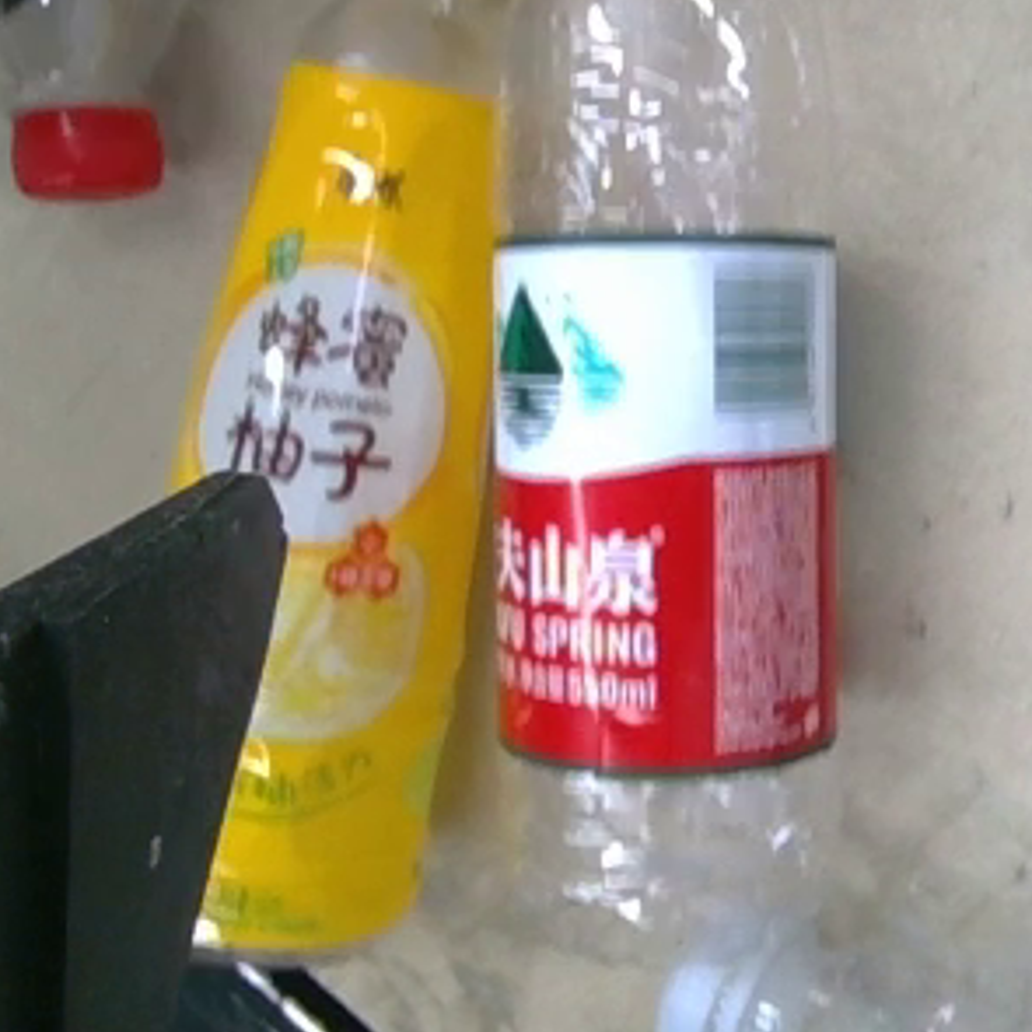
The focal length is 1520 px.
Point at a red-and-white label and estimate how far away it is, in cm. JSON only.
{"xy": [662, 334], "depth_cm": 25.0}
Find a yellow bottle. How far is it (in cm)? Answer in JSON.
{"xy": [344, 372], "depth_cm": 28.5}
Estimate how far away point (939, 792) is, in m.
0.295
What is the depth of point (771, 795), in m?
0.264
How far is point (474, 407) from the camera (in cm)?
29.9
